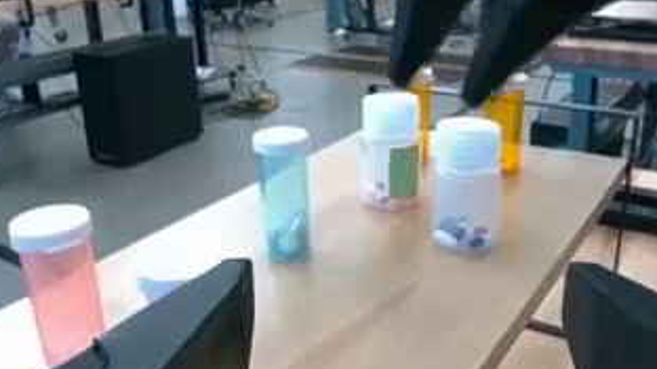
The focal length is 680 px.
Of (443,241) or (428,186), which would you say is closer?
(443,241)

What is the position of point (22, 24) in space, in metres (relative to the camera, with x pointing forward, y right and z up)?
(3.338, -1.473, 0.773)

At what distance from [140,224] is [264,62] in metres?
2.601

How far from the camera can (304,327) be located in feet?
0.927

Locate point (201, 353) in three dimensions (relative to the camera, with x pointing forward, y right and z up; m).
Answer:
(0.079, -0.014, -0.019)

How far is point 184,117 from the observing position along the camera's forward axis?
3.586 metres

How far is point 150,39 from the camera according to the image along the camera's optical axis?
3.517 meters

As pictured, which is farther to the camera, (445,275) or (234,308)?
(445,275)

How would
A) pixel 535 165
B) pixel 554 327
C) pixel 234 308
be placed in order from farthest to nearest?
pixel 554 327 → pixel 535 165 → pixel 234 308

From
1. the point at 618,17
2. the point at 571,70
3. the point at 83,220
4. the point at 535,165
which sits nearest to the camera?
the point at 83,220

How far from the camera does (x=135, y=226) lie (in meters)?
2.688

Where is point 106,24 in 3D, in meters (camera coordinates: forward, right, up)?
(4.129, -1.325, 0.959)

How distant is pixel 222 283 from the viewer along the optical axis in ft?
0.313

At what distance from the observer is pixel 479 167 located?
353mm

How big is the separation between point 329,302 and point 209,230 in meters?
0.100

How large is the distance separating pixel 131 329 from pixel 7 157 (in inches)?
151.48

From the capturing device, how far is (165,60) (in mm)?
3455

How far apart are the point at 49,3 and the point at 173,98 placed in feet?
2.350

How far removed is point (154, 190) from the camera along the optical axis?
9.996 ft

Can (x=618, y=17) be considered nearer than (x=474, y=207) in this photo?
No

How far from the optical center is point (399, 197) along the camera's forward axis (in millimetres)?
390

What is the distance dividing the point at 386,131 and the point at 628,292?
29.0 cm

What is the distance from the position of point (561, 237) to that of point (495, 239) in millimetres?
34
